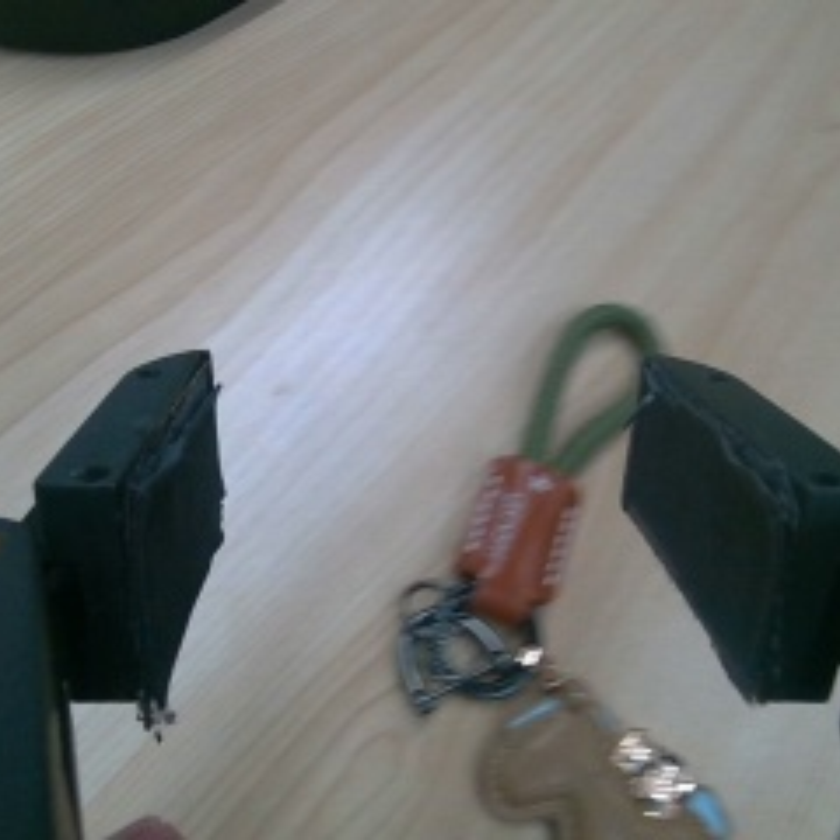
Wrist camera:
To set a cup down right next to the keychain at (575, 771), which side of the image should it go on, left or right? Answer in JSON. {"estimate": "right"}
Suppose the image is mirrored so that its top and bottom trade places. Is the keychain then on the right or left side? Answer in JSON. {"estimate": "right"}
